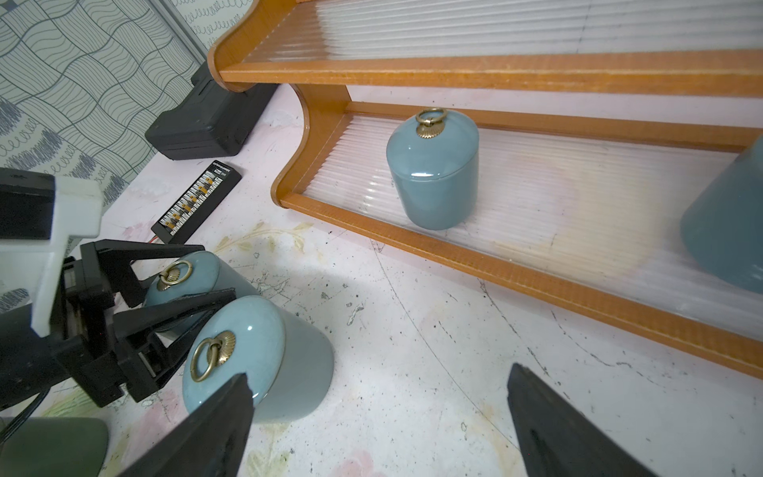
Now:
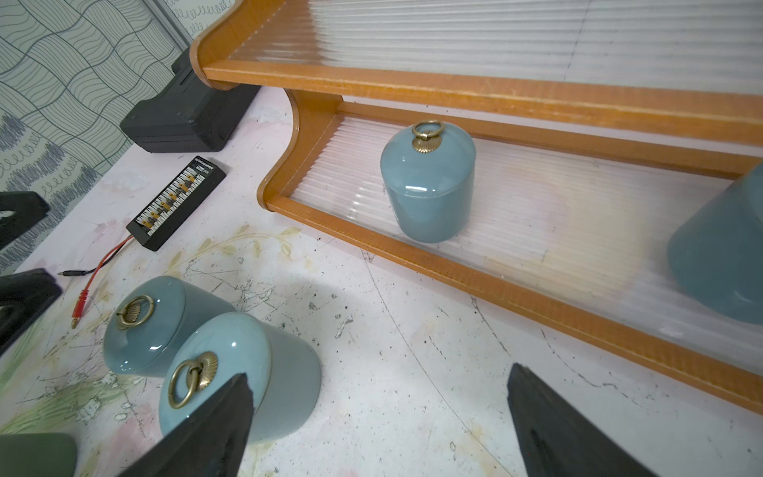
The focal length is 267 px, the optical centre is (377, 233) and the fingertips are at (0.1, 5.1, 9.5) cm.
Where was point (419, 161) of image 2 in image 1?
[424, 147]
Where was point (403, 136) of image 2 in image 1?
[407, 126]
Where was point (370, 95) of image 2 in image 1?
[373, 82]
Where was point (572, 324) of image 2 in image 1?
[583, 303]
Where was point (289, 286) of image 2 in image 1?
[303, 278]
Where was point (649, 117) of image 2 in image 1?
[640, 78]
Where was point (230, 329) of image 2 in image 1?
[248, 312]
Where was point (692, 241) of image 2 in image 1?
[703, 214]
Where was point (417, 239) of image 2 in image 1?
[425, 227]
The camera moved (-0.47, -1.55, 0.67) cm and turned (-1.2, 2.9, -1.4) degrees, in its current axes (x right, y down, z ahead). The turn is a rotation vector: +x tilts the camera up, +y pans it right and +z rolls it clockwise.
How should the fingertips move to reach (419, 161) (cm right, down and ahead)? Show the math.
In image 1: (424, 147)
Lens distortion: small, but non-square pixels can throw off triangulation
Estimated depth ≈ 19.9 cm
Right of the camera ≈ 3.1 cm
Down from the camera ≈ -5.0 cm
Offset = (right, down, depth) - fingertips = (3.1, -5.0, 19.9) - (0.1, 5.1, 9.5) = (3.0, -10.1, 10.4) cm
Between the fingers? no
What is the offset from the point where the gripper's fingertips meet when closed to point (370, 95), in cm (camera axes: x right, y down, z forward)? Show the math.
In image 1: (373, 82)
Lens distortion: small, but non-square pixels can throw off triangulation
Estimated depth ≈ 16.3 cm
Right of the camera ≈ -0.4 cm
Down from the camera ≈ -7.8 cm
Offset = (right, down, depth) - fingertips = (-0.4, -7.8, 16.3) - (0.1, 5.1, 9.5) = (-0.5, -12.9, 6.8) cm
Between the fingers? no
